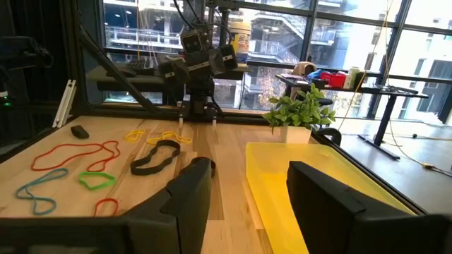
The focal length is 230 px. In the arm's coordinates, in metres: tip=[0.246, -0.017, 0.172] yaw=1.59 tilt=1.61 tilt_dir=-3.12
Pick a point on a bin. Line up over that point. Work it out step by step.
Bin: pixel (275, 187)
Where the gripper would land: below the image
Error right in the image ≈ 0.090 m
Error up in the image ≈ 0.282 m
Image right, in the arm's axes = (cos(yaw), sin(yaw)) = (cos(1.59), sin(1.59)) = (-0.019, 1.000)
Image up, in the arm's axes = (-sin(yaw), cos(yaw)) = (-1.000, -0.019)
Move = error right * image right + error up * image up = 0.090 * (-0.019, 1.000) + 0.282 * (-1.000, -0.019) = (-0.284, 0.085) m
New position = tip + move = (0.246, -0.017) + (-0.284, 0.085) = (-0.038, 0.068) m
Length of the move = sqrt((-0.284)^2 + 0.085^2) = 0.296 m
Already lined up (within 0.02 m)? 0.296 >= 0.02, so no
